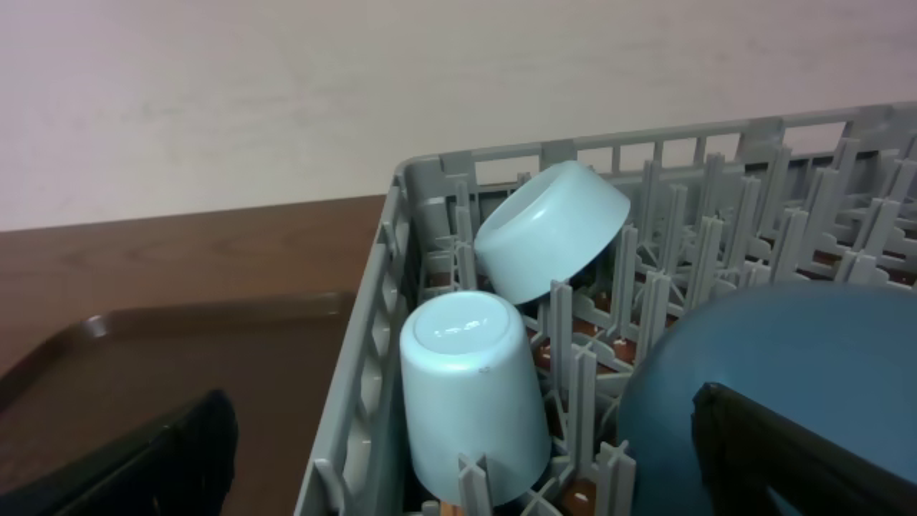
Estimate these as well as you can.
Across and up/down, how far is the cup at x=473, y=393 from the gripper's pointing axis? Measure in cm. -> right: 1cm / down: 6cm
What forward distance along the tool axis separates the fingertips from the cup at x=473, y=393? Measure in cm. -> 8cm
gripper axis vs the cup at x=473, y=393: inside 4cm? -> no
